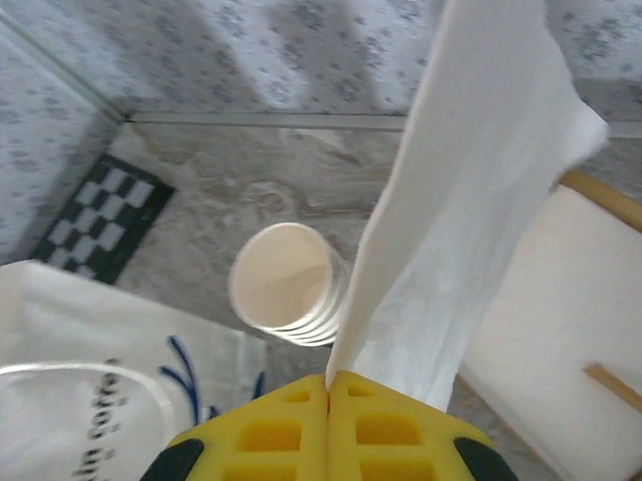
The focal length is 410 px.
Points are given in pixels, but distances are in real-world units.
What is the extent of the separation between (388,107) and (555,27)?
23.0 centimetres

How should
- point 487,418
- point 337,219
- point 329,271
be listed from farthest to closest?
point 337,219, point 487,418, point 329,271

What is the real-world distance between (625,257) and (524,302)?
96 millimetres

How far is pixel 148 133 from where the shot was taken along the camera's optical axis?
0.778m

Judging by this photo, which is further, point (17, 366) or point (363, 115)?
point (363, 115)

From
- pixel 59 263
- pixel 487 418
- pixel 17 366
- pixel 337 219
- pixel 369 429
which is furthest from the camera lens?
pixel 59 263

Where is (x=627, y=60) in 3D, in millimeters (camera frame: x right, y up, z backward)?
(298, 175, -388)

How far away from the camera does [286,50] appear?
533 millimetres

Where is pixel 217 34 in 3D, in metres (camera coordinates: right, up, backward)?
(-0.140, 0.278, -0.546)

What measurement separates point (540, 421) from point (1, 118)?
2.924ft

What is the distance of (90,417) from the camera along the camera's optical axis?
272mm

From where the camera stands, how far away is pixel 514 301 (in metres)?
0.384

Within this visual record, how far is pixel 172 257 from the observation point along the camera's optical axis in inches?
24.53

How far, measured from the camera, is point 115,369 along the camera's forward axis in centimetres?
29.5

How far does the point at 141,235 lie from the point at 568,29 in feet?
2.043

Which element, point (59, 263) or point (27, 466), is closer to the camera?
point (27, 466)

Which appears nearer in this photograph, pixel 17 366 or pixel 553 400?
pixel 17 366

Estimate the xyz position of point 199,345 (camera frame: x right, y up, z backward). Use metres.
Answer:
(-0.114, -0.099, -0.383)

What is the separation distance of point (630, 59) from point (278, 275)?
39.4 cm

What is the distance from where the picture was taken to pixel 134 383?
0.307 m

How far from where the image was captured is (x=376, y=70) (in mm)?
511

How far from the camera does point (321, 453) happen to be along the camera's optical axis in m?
0.059
